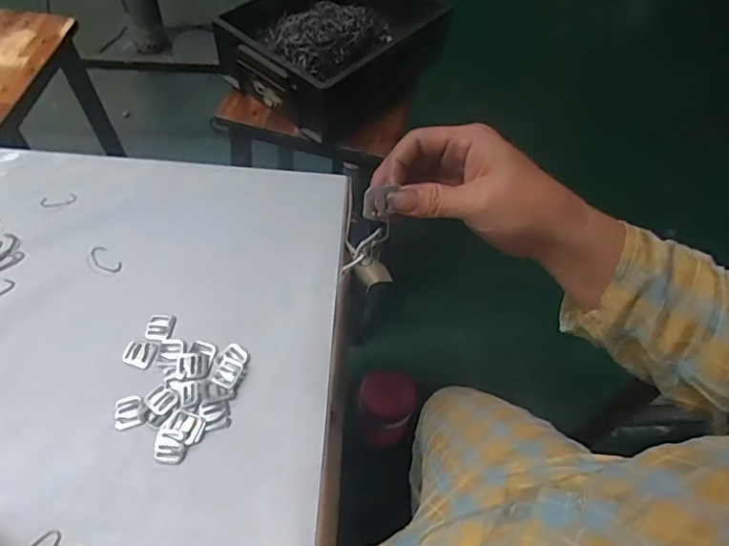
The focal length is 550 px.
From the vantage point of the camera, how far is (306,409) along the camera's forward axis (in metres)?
0.474

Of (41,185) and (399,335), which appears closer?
(41,185)

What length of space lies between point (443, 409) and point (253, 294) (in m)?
0.317

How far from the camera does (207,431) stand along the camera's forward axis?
1.501 feet

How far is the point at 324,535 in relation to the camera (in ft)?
1.383

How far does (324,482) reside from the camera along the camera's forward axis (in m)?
0.441

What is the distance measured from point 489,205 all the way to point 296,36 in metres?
0.644

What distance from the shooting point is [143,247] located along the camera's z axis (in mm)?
554

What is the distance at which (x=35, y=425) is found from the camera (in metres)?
0.451

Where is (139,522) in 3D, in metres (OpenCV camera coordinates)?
(-0.169, 0.187, 0.417)

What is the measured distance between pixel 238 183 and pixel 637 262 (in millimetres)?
420

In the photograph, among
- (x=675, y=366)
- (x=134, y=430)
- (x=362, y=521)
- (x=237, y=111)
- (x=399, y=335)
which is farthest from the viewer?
(x=399, y=335)

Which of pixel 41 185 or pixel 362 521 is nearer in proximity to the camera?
pixel 41 185

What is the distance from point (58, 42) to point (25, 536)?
2.922ft

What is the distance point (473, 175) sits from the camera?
0.336 metres

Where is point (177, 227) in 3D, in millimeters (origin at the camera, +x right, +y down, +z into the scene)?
(-192, -46, 567)

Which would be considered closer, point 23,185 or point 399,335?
point 23,185

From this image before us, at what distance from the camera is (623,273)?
341 mm

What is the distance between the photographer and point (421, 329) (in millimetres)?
1365

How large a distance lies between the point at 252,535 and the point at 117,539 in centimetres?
9.8

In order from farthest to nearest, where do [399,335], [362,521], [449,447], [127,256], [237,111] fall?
[399,335] → [237,111] → [362,521] → [449,447] → [127,256]

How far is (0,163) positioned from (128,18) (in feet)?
4.649

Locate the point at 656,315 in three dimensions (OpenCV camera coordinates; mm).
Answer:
(182, 27, 346)
